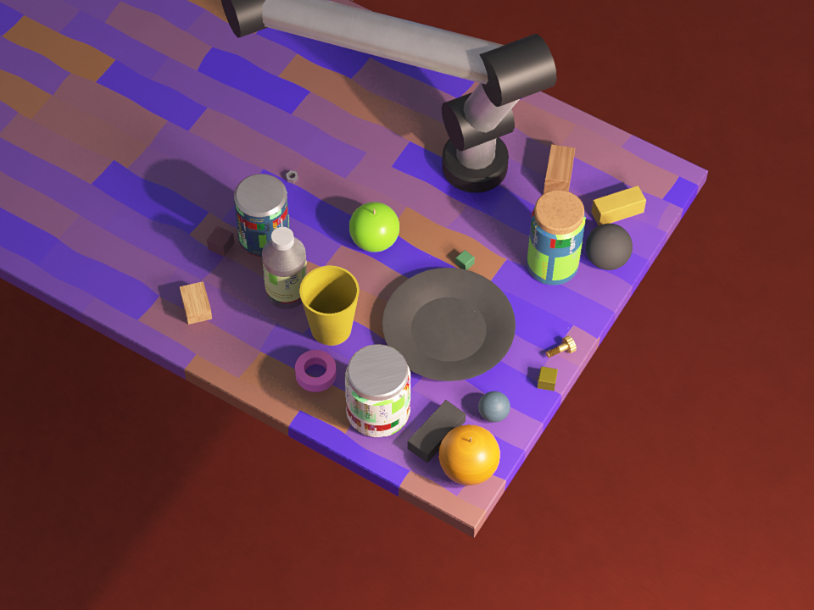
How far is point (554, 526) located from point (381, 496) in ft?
1.065

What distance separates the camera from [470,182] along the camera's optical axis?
9.482 ft

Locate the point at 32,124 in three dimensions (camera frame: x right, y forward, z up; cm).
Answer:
(-55.9, 297.6, 27.1)

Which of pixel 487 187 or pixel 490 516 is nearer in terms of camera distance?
pixel 487 187

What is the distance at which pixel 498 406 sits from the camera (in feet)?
8.795

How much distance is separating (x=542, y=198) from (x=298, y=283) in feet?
1.170

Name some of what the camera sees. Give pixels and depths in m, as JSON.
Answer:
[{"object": "ball", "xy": [494, 407], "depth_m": 2.680}, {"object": "plate", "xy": [449, 324], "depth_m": 2.791}]

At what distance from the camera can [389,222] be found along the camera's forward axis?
2.815 metres

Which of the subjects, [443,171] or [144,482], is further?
[144,482]

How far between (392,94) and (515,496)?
989mm

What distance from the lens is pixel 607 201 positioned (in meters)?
2.869

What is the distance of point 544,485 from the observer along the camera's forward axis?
3712mm

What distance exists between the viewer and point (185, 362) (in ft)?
9.054

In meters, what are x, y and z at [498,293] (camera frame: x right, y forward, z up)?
(0.129, 2.802, 0.016)

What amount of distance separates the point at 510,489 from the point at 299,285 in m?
1.063

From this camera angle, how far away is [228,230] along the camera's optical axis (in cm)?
287.7

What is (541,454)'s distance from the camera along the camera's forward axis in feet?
12.290

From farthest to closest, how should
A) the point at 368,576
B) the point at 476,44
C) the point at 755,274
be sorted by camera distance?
the point at 755,274, the point at 368,576, the point at 476,44
